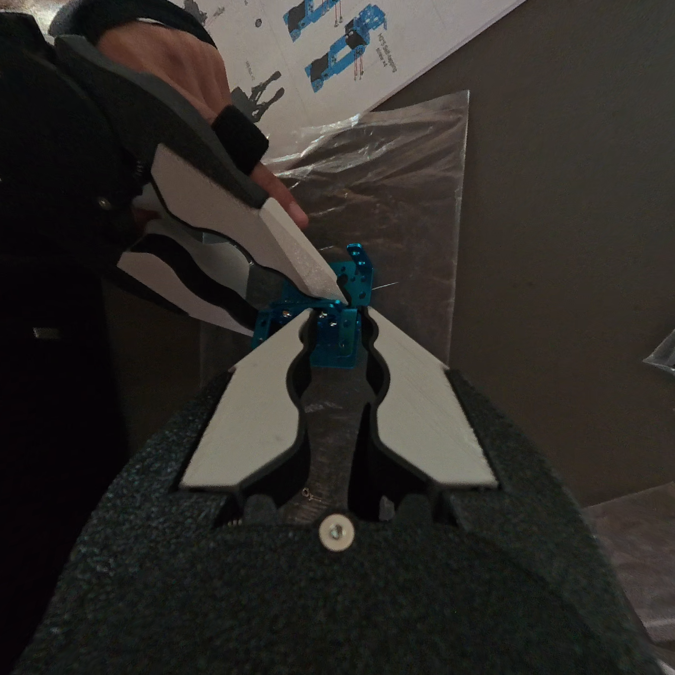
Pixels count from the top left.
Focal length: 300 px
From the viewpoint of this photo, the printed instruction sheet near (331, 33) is 19 cm away.
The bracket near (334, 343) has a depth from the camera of 16 cm.
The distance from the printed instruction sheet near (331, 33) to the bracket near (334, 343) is 19 cm.
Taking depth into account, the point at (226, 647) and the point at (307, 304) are 13 cm apart.
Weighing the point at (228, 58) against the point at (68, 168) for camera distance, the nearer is the point at (68, 168).
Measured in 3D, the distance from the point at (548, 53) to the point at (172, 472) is 23 cm.
